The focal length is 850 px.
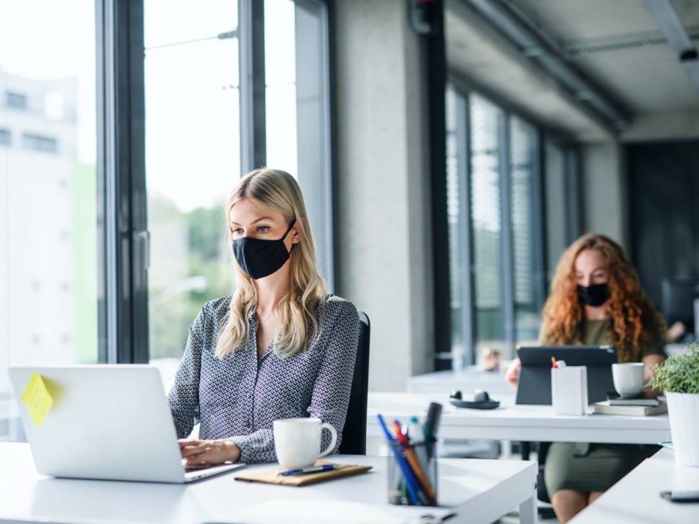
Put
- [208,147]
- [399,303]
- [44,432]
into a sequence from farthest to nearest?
[399,303] → [208,147] → [44,432]

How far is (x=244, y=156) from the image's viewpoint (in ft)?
13.4

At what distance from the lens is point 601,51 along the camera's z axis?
7.12 m

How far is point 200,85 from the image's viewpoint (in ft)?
12.5

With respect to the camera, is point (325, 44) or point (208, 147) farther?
point (325, 44)

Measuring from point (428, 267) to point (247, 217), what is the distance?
287 cm

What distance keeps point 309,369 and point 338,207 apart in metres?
2.84

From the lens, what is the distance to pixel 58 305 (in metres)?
3.06

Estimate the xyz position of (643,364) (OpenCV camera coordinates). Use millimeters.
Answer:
(862, 300, 2490)

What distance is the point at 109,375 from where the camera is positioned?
1560mm

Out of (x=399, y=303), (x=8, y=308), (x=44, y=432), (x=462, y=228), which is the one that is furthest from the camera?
(x=462, y=228)

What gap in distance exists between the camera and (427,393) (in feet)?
11.7

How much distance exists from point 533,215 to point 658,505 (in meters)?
7.76

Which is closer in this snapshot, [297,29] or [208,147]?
[208,147]

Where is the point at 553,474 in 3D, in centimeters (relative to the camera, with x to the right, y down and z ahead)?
(66, 69, 275)

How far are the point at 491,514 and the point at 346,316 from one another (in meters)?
0.70

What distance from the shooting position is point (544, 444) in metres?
2.87

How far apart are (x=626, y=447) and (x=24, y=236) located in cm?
211

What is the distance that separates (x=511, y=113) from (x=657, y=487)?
6812 mm

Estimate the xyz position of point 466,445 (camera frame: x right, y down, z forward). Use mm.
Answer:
(671, 1052, 4873)

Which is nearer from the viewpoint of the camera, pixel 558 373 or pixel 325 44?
pixel 558 373

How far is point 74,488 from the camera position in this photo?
162 centimetres

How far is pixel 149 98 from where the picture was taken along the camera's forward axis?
11.2 feet
